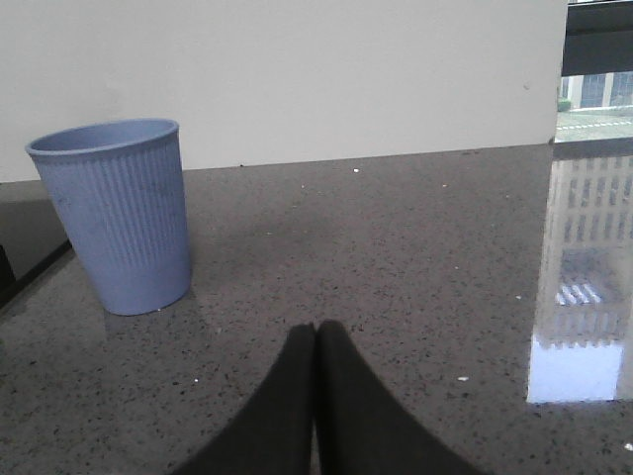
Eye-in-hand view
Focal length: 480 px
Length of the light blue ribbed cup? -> Roughly 4.9 inches.
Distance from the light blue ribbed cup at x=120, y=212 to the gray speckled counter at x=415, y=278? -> Roughly 7.1 inches.
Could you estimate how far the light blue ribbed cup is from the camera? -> Roughly 10.3 inches.
